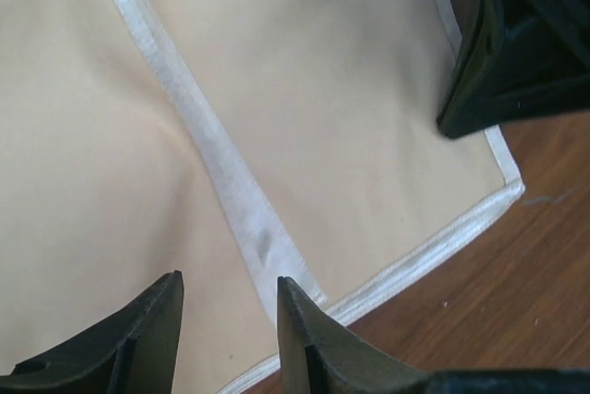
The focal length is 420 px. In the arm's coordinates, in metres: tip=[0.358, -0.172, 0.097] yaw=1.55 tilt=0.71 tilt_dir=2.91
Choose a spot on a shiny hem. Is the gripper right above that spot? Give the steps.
Shiny hem: pixel (224, 168)
Spot straight below the gripper: (207, 238)
Offset right in the image: about 0.009 m
Offset up in the image: about 0.038 m
Image right, in the arm's axes = (cos(yaw), sin(yaw)) = (cos(1.55), sin(1.55)) = (0.021, 1.000)
Image up, in the arm's axes = (-sin(yaw), cos(yaw)) = (-1.000, 0.021)
Move = offset right * image right + offset up * image up = 0.009 * (0.021, 1.000) + 0.038 * (-1.000, 0.021) = (-0.038, 0.010) m
Goal = tip + move = (0.358, -0.172) + (-0.038, 0.010) = (0.320, -0.162) m
Distance to move = sqrt((-0.038)^2 + 0.010^2) = 0.039 m
Lined up (within 0.02 m)? 0.039 >= 0.02, so no
